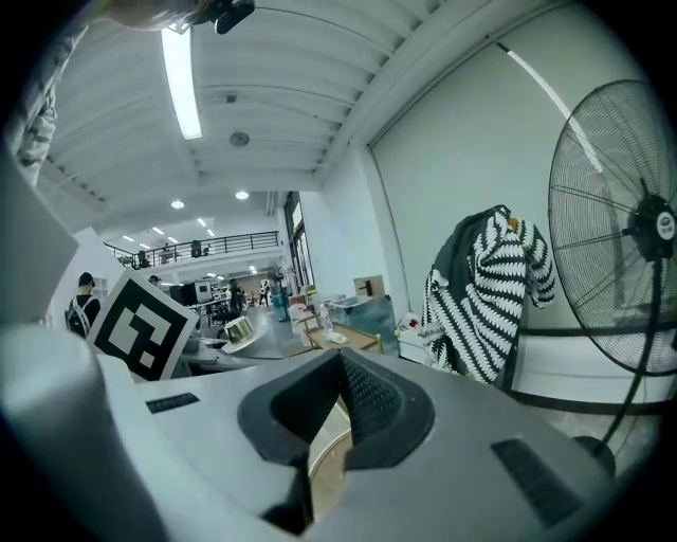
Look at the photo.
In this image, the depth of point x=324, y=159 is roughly 2.101 m.
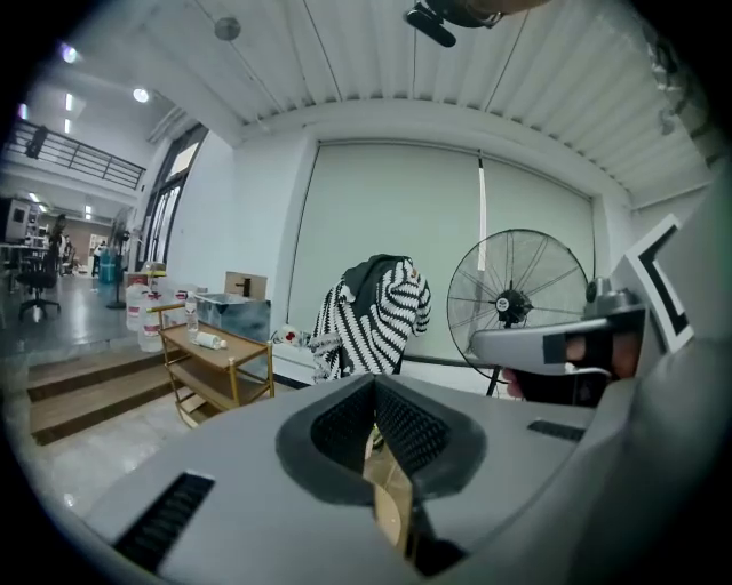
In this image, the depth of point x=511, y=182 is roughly 1.254 m.
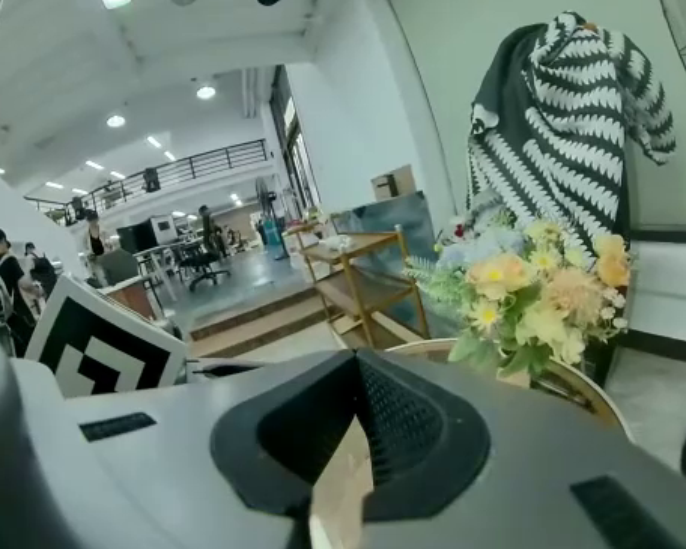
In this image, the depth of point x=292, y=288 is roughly 2.137 m.
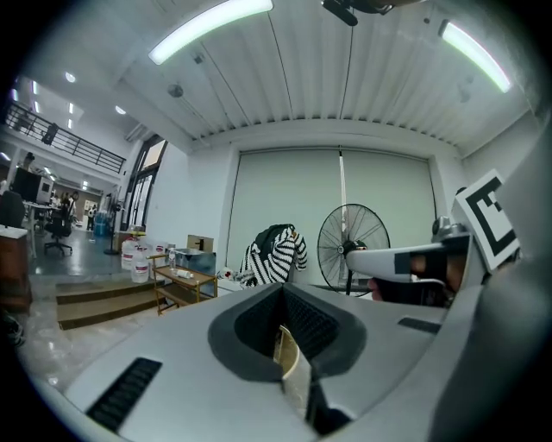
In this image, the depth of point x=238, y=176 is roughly 2.132 m.
